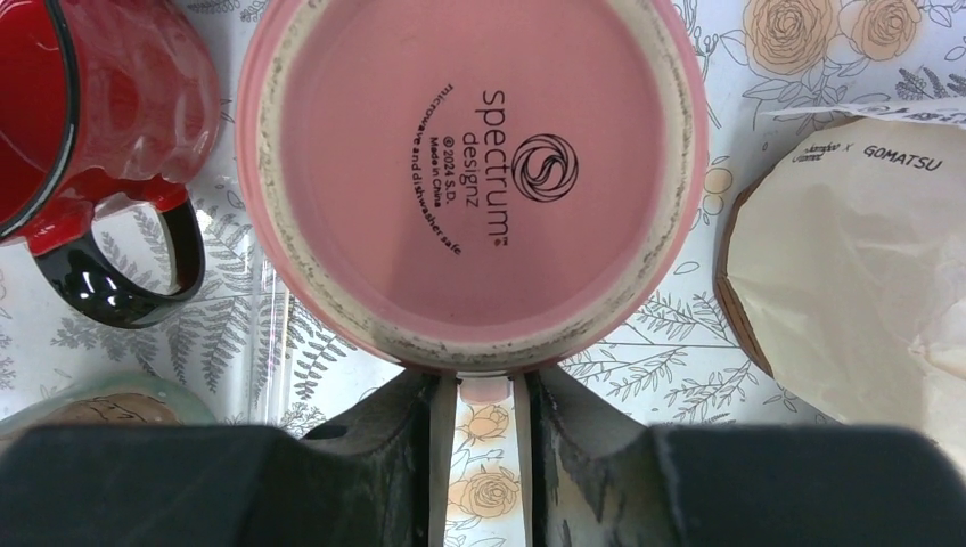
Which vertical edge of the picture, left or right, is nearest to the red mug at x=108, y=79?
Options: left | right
left
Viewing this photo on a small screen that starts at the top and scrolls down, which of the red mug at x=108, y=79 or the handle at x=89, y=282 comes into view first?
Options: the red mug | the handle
the red mug
